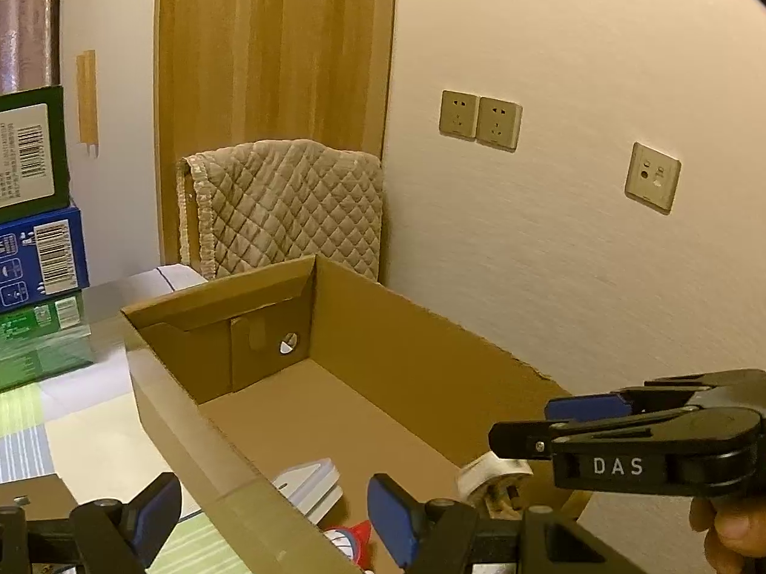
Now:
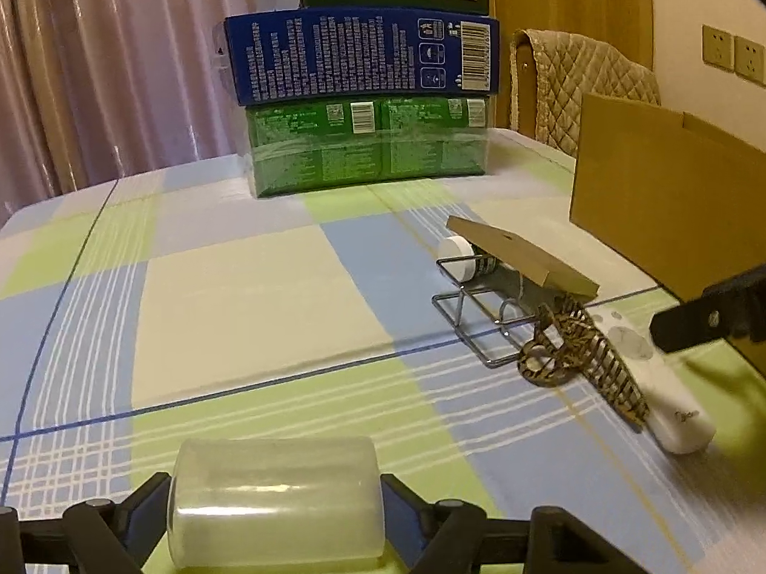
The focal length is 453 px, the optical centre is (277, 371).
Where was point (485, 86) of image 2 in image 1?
[72, 284]
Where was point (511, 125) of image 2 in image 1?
[182, 259]
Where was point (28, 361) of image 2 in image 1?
out of view
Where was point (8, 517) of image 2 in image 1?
on the gripper
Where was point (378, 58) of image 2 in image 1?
out of view
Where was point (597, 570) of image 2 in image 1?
on the gripper
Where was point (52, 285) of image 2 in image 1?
out of view
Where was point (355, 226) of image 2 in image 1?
out of view
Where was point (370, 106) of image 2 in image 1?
out of view
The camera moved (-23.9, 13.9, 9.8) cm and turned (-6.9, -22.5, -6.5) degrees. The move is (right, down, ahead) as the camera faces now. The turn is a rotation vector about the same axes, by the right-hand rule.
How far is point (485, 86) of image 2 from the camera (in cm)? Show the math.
Match in image 1: (72, 284)
Lens distortion: too large to triangulate
Estimated depth ≈ 37.0 cm
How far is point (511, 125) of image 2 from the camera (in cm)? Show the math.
Match in image 1: (182, 259)
Lens distortion: too large to triangulate
Estimated depth ≈ 60.3 cm
